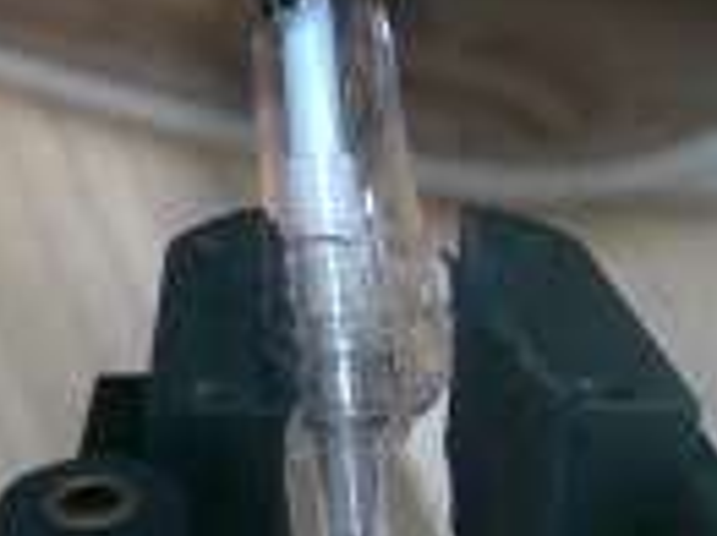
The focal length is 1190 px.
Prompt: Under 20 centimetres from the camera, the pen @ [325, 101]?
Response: yes

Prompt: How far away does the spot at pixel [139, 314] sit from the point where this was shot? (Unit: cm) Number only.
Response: 13.6

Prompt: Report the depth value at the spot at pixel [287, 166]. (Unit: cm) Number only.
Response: 10.4

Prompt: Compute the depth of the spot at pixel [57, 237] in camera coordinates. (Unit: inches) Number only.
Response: 5.5

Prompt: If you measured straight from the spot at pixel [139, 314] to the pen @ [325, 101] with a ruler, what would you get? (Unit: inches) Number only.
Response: 1.7

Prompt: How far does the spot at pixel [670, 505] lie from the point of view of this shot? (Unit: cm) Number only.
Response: 6.9

